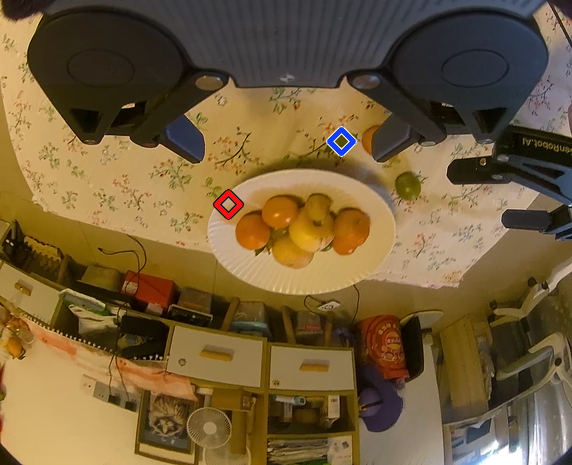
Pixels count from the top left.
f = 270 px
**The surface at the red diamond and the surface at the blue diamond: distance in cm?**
12.7

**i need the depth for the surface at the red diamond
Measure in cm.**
26.2

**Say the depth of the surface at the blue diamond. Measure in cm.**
24.8

